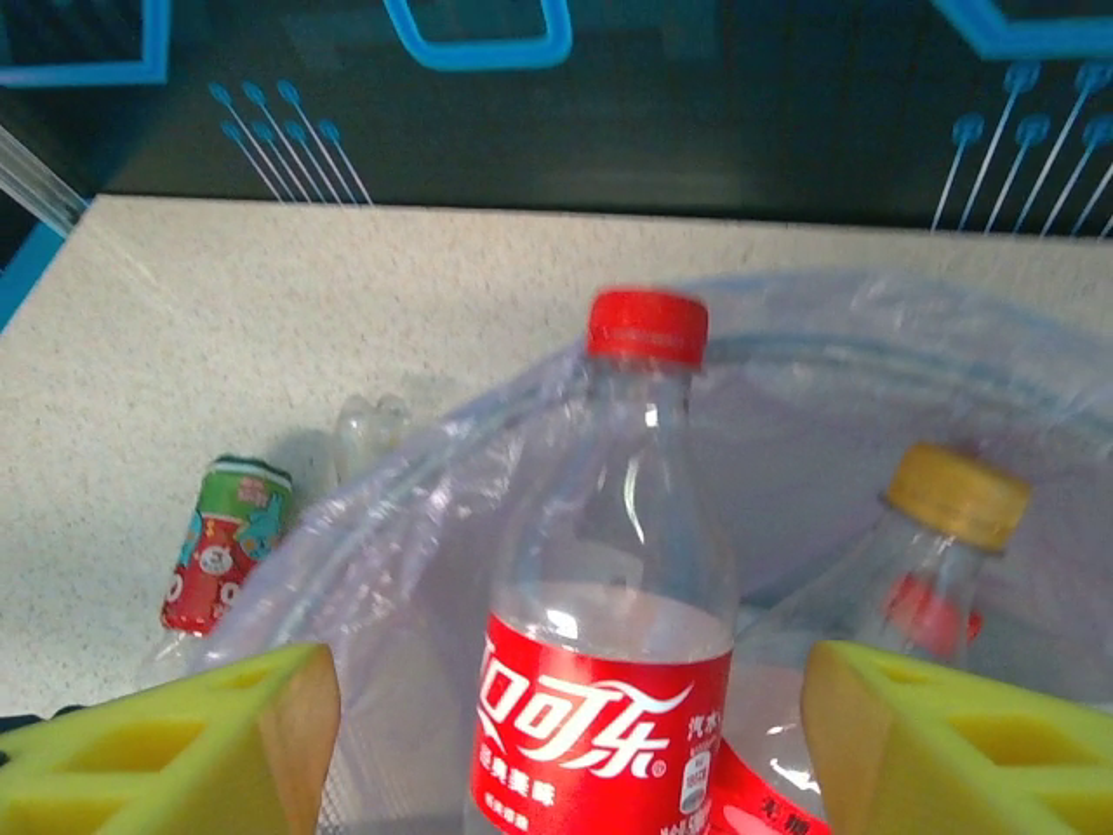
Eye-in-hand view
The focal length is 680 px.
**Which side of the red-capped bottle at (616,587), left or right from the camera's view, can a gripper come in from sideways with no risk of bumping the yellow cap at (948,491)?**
Left

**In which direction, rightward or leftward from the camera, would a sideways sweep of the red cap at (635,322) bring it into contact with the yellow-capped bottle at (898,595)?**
Rightward

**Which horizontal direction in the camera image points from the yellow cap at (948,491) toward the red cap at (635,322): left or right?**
Left

